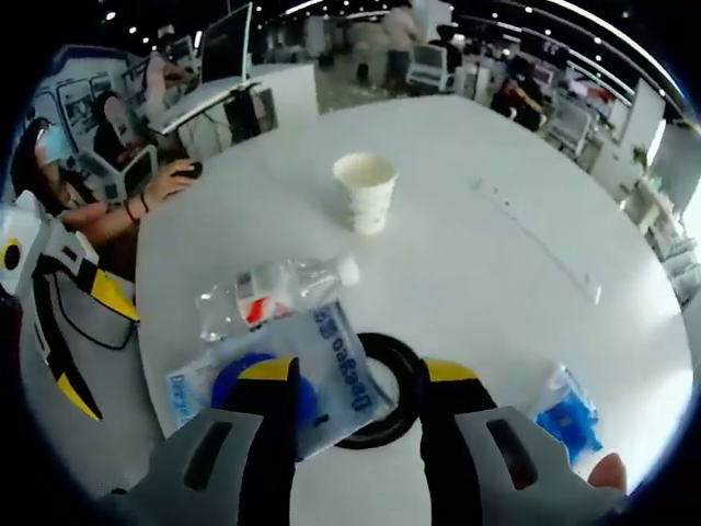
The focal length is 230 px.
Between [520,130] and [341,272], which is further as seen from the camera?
[520,130]

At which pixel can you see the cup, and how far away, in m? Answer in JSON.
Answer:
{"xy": [365, 192], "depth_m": 0.228}

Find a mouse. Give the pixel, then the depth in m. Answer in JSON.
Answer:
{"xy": [190, 173], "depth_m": 0.379}

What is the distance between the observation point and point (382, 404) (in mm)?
130

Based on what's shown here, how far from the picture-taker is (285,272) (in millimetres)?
199

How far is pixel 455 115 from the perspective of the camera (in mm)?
577

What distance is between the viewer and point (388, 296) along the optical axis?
0.790ft

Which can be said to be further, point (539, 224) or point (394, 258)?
point (539, 224)

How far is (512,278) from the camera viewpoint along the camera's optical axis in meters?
0.247

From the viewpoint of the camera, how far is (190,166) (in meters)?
0.379

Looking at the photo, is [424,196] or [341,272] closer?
[341,272]

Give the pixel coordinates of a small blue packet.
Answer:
[567,414]

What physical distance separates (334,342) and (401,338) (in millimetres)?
76

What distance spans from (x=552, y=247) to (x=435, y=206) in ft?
0.703

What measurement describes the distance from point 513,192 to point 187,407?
57.2 centimetres

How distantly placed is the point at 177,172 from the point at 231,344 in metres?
0.409

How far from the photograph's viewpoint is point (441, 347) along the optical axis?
0.674 feet

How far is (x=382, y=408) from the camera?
5.08 inches

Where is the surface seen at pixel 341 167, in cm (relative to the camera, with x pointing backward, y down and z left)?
(-25.3, -10.6, 1.6)

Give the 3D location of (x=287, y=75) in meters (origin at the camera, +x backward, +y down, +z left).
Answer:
(-1.342, -1.436, 0.528)

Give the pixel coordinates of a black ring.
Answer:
[392, 386]

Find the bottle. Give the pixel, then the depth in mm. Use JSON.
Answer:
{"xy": [275, 294], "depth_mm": 188}
